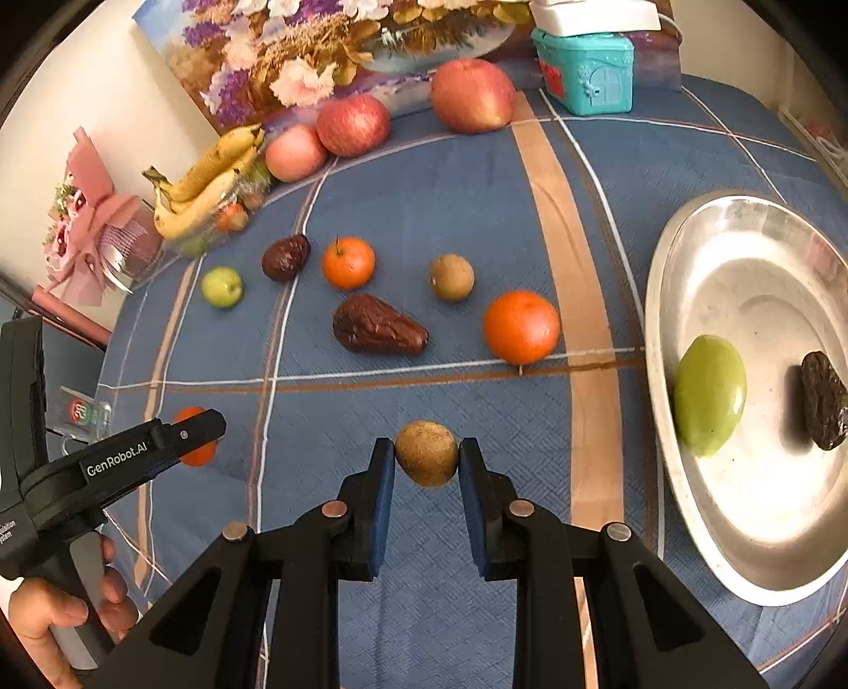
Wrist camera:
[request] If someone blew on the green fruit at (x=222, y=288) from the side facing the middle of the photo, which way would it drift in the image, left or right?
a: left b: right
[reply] a
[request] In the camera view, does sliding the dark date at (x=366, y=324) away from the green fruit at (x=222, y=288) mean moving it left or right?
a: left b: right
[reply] b
